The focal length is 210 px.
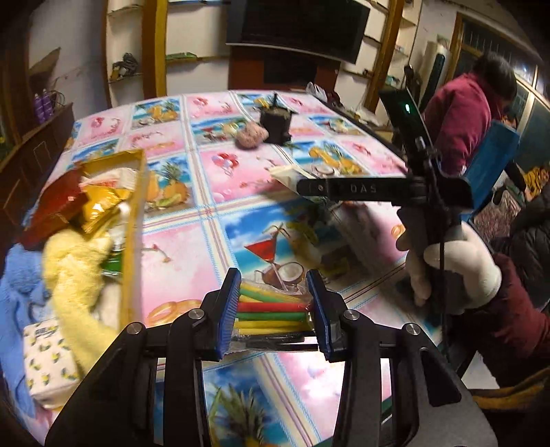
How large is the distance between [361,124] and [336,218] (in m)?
0.43

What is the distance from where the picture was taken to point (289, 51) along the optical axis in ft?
4.24

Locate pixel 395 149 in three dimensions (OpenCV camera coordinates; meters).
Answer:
(0.312, -0.192, 0.447)

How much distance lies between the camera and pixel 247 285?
0.401 feet

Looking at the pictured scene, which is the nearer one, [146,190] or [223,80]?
[146,190]

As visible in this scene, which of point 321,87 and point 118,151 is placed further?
point 321,87

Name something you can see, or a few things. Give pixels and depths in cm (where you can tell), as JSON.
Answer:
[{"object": "yellow towel", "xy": [74, 275]}, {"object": "red coat", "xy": [461, 113]}, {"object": "lemon-print tissue pack", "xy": [48, 358]}, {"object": "gold box", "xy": [132, 220], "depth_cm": 15.1}]

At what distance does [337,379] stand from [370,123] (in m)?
2.26

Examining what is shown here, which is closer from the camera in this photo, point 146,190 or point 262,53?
point 146,190

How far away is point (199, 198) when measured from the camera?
0.24 metres

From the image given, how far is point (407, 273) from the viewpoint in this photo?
207 millimetres

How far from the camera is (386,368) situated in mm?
129

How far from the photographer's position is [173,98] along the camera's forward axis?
447 mm

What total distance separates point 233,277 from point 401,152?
524 mm

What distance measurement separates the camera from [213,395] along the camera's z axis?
11.1 centimetres

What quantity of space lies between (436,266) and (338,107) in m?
2.04

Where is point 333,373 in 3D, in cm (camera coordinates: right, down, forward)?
(4.8, 11.6, 13.1)

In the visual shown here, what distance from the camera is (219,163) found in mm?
298
